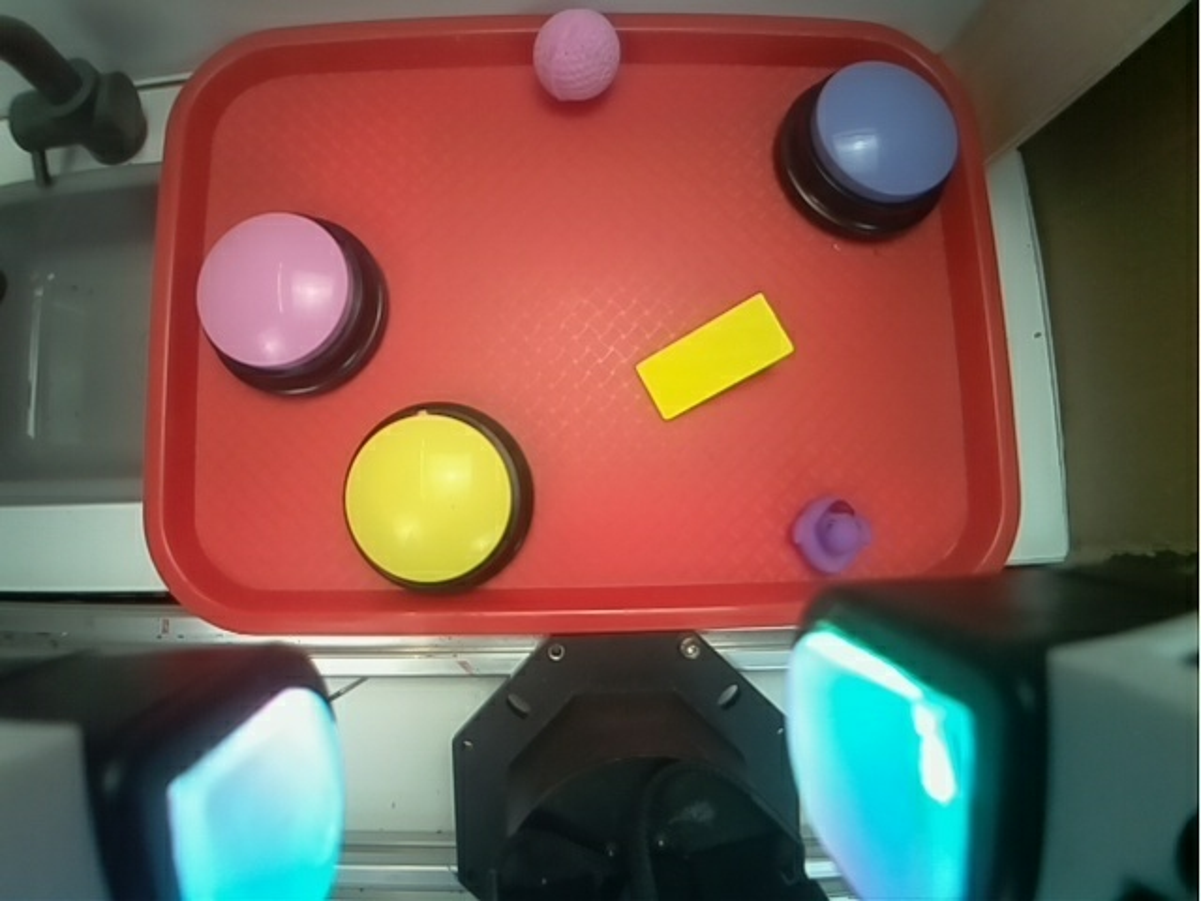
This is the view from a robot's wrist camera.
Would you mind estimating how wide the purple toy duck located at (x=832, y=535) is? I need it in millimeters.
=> I'd put it at 32 mm.
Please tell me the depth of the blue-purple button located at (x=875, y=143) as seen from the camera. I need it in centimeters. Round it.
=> It's roughly 27 cm from the lens.
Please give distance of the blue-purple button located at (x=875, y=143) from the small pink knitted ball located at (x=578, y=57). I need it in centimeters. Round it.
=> Estimated: 14 cm.
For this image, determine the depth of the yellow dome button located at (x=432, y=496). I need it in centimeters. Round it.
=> Close to 26 cm.
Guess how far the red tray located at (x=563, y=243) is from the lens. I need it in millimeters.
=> The depth is 303 mm.
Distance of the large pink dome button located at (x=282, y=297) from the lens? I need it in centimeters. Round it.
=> Looks like 27 cm.
